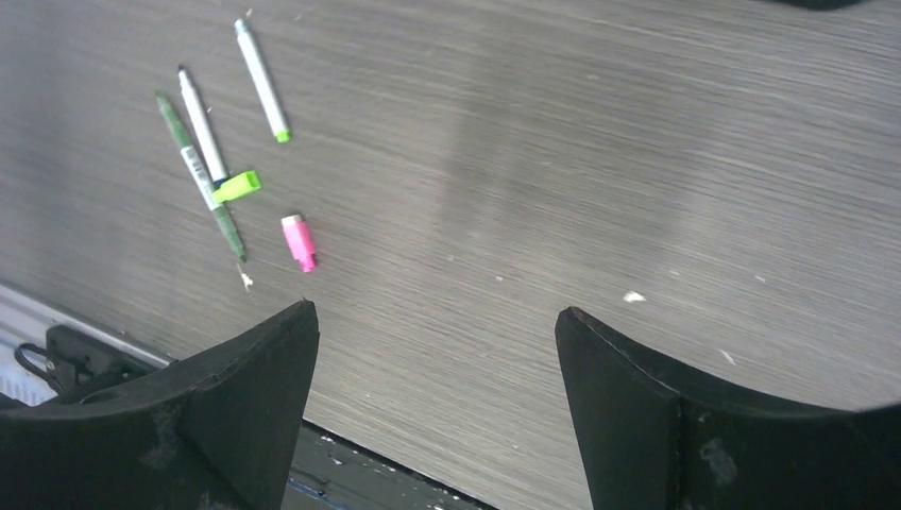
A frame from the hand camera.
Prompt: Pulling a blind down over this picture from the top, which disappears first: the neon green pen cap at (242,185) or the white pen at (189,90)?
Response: the white pen

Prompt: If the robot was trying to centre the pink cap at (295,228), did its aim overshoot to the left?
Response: no

